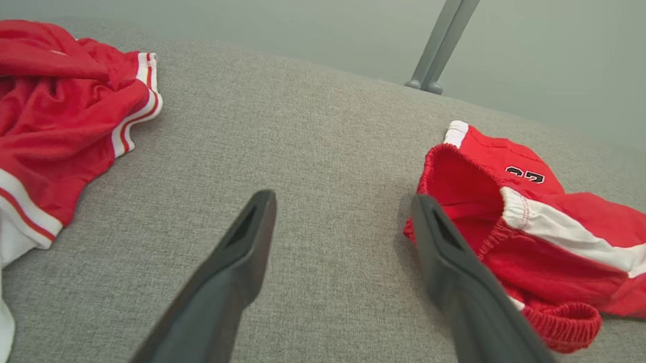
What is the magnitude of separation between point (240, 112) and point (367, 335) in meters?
0.210

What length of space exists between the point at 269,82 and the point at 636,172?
0.499 metres

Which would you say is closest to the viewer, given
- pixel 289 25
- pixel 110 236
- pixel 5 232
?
pixel 5 232

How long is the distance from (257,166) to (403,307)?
145 mm

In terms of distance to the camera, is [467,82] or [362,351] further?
[467,82]

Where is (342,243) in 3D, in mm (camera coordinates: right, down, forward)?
(13, 42, 231)

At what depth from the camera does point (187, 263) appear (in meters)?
0.199

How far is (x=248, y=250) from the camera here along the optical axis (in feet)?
0.260

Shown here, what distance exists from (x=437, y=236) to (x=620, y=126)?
106.1 cm

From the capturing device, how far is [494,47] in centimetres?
71.3

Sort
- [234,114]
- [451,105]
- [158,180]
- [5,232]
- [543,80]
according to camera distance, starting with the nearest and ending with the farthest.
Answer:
[5,232], [158,180], [234,114], [451,105], [543,80]

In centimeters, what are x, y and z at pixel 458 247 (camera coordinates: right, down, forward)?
(3.3, 1.6, 8.1)

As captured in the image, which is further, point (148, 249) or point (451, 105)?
point (451, 105)

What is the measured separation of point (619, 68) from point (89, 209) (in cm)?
100.3

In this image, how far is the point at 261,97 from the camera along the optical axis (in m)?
0.328

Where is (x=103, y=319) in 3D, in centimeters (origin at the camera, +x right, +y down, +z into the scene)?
(-11.1, 7.0, 17.1)

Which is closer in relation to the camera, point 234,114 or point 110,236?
point 110,236

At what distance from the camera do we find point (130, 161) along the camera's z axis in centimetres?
23.9

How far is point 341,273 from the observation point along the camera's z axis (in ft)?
0.711

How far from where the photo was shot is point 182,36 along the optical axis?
0.396 meters

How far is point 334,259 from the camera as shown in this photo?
0.222 m

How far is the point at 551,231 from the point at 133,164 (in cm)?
27.4

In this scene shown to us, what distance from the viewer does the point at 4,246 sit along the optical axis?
0.556 ft
